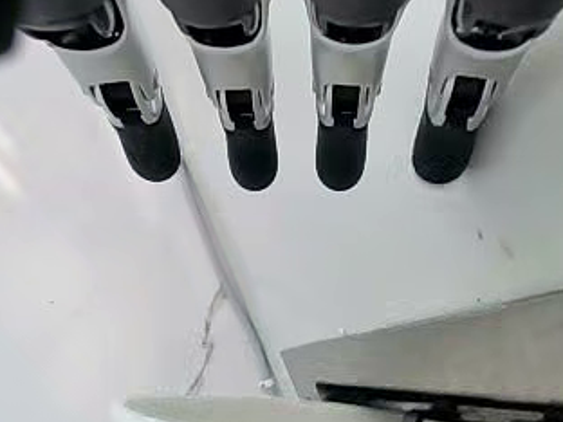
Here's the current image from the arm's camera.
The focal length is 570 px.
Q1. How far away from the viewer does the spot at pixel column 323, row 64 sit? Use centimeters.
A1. ~11.6 centimeters

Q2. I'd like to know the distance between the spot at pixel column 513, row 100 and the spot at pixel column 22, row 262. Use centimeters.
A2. ~43.9 centimeters

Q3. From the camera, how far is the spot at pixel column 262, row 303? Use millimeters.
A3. ~495 millimeters

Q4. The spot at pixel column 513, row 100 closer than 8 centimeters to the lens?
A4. No

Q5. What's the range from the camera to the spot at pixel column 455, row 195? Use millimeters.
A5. ~223 millimeters

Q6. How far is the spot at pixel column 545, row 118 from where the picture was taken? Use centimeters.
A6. ~16.8 centimeters

